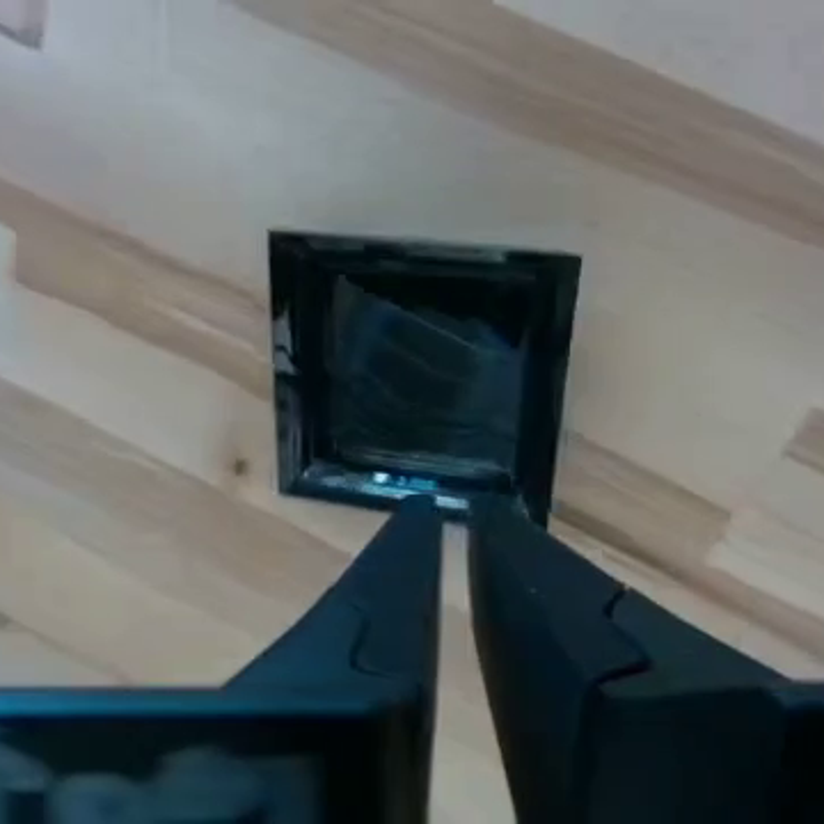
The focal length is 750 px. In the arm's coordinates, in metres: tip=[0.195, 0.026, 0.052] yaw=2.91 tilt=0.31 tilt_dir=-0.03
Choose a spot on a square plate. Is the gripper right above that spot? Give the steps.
Square plate: pixel (422, 369)
Spot straight below the gripper: (528, 385)
Error right in the image ≈ -0.024 m
Error up in the image ≈ 0.001 m
Image right, in the arm's axes = (cos(yaw), sin(yaw)) = (cos(2.91), sin(2.91)) = (-0.973, 0.230)
Image up, in the arm's axes = (-sin(yaw), cos(yaw)) = (-0.230, -0.973)
Move = error right × image right + error up × image up = -0.024 × (-0.973, 0.230) + 0.001 × (-0.230, -0.973) = (0.023, -0.006) m
Goal = tip + move = (0.195, 0.026) + (0.023, -0.006) = (0.218, 0.020) m
Distance to move = √(0.023² + (-0.006)²) = 0.024 m
Lined up (within 0.02 m)? 0.024 ≥ 0.02, so no
